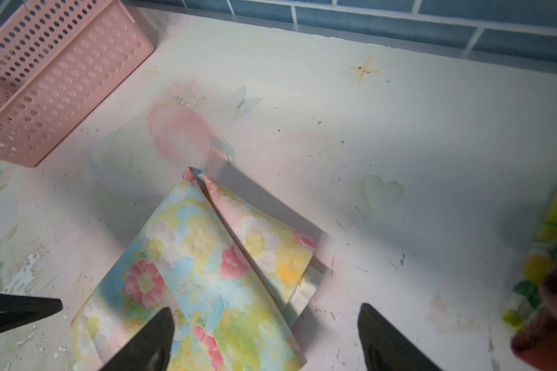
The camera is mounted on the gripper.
Quick one: in the hand's frame, is the basket at pixel 66,48 up or down from the tool line, and how far? Give it in inches.
Around 5.0 inches up, I think.
Which side of the fingers is the basket at pixel 66,48 on, and how far over? Give it in inches.
Looks like 10.9 inches to the left.
